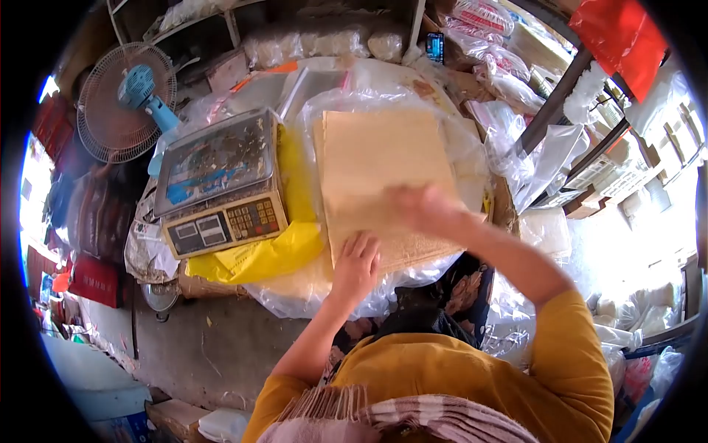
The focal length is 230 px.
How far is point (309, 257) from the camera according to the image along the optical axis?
0.45 meters

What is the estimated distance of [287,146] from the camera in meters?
0.54

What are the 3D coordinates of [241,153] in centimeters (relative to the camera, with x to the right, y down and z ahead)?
(-28.2, -14.3, 43.5)

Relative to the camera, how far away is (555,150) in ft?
1.05

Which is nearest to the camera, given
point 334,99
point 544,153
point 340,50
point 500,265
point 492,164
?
point 500,265

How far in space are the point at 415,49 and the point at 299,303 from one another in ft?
3.01

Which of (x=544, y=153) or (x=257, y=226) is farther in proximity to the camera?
(x=257, y=226)

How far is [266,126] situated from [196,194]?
22.4 cm

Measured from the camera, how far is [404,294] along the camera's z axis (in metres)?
0.95

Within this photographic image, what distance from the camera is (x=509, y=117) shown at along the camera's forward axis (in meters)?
0.57

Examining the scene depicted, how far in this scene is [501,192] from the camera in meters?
0.48

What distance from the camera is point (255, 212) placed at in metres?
0.43

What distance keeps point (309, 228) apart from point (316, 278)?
103 millimetres

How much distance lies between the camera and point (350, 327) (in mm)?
484

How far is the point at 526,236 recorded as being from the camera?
2.157 ft

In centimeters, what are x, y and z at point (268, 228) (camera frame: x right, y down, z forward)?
(-20.9, 2.5, 44.8)

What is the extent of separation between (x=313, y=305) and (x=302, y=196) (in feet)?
0.79

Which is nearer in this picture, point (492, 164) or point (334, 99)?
point (492, 164)

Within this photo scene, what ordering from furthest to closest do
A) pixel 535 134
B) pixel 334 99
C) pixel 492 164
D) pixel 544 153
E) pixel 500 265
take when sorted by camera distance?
pixel 334 99
pixel 492 164
pixel 535 134
pixel 544 153
pixel 500 265

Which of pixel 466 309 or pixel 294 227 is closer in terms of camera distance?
pixel 294 227

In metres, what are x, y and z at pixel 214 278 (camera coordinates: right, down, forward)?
(-0.338, 0.135, 0.405)

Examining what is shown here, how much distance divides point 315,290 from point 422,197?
11.56 inches

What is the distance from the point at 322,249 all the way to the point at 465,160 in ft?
1.34
